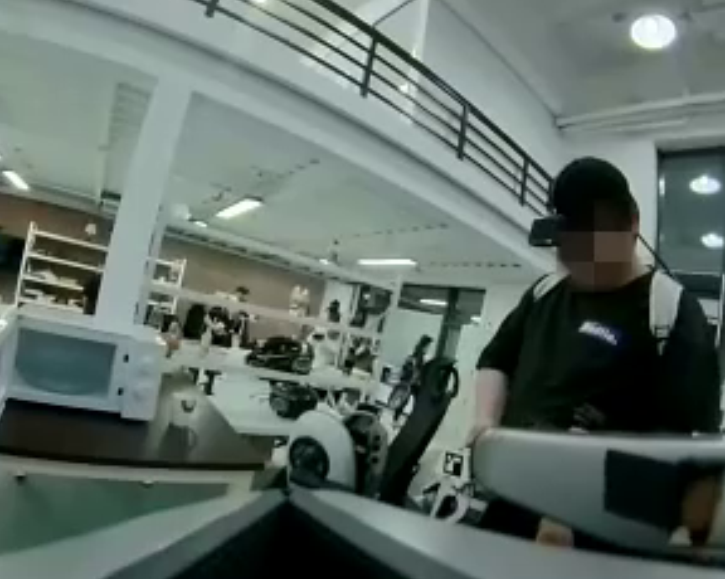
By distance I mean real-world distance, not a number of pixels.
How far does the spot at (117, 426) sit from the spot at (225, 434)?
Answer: About 0.32 meters.
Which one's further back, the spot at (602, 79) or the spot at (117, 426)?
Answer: The spot at (602, 79).
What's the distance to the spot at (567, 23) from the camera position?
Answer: About 4.18 meters.
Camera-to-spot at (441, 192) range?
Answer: About 3.18 meters.
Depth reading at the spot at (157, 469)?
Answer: About 0.73 meters.
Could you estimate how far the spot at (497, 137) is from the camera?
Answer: About 4.11 meters.
